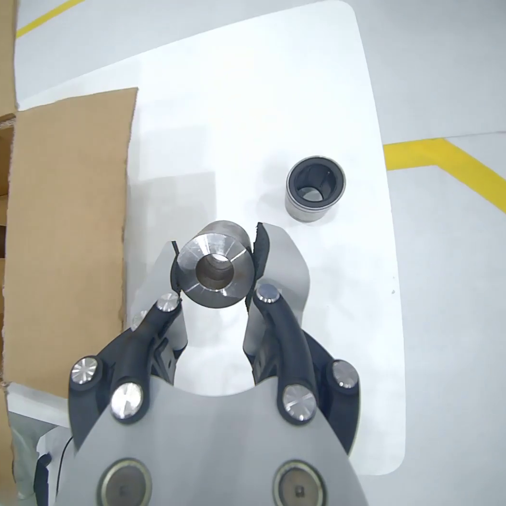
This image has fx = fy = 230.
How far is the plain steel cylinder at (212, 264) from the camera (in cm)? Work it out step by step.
Real size ≈ 3.4 cm
Edge pixels: (178, 270), (252, 259)
Apparent size = √((252 - 178)² + (270 - 259)²) = 75 px
Depth = focal length × real size / apparent size = 230 × 3.4 / 75 = 10.4 cm
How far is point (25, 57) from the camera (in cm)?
141.4
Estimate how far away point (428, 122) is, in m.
0.75
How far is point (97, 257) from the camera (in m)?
0.15
